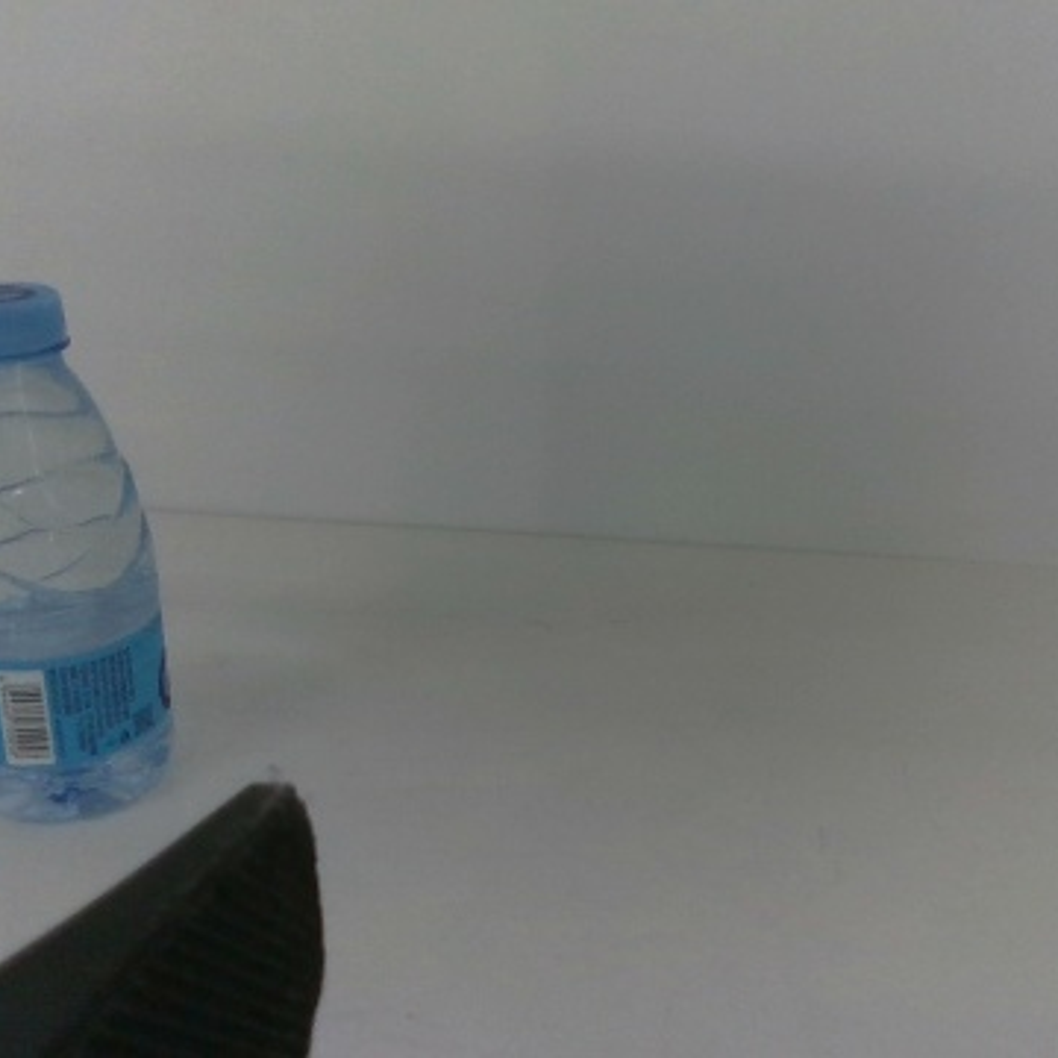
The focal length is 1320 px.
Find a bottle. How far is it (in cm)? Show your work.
Location: (30, 539)
Endpoints: (8, 285), (67, 817)
Span in pixels = √((67 − 8)² + (817 − 285)²) = 535 px
True span ≈ 16.6 cm
Distance from the camera = focal length × true span / span in pixels = 1320 × 16.6 / 535 = 41.0 cm
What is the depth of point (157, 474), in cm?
64.9
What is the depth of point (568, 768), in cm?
47.2
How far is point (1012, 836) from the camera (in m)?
0.452
